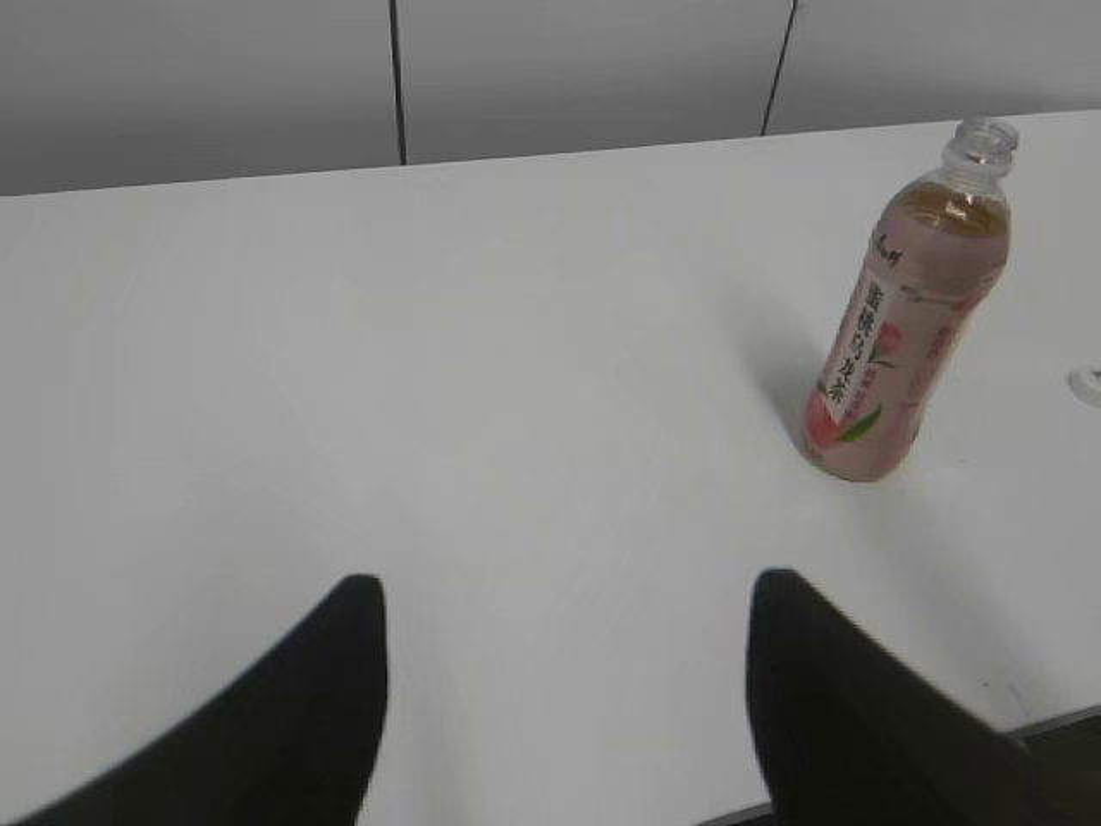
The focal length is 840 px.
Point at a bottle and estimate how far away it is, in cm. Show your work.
Pixel: (904, 320)
Edge pixels: (824, 471), (1003, 122)
Apparent span = √((1003 − 824)² + (471 − 122)²) = 392 px
Physical span ≈ 20.8 cm
Distance from the camera = focal length × physical span ÷ apparent span = 840 × 20.8 ÷ 392 = 44.6 cm
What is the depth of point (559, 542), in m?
0.449
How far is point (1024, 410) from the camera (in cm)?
55.5
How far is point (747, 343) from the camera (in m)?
0.583
